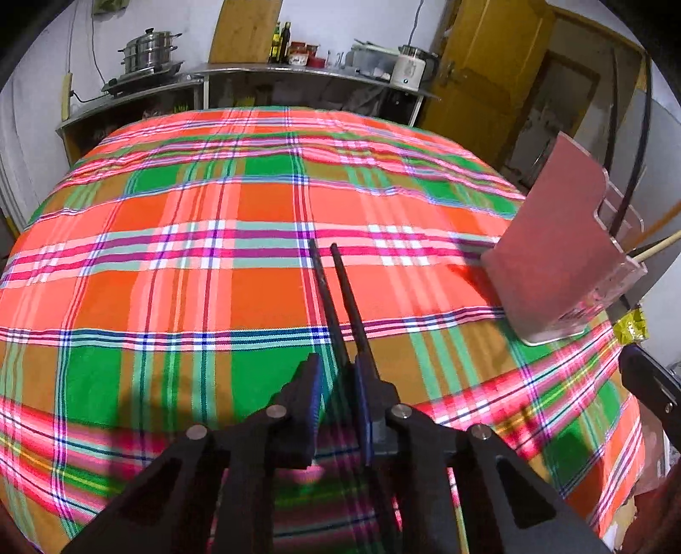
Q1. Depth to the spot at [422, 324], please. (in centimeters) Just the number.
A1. 15.5

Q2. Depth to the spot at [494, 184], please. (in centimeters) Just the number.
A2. 33.4

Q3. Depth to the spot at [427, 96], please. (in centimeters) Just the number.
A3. 94.7

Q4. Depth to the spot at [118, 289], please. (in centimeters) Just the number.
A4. 11.8

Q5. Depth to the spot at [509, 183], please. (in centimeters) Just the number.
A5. 36.0

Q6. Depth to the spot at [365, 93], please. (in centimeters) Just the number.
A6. 115.5

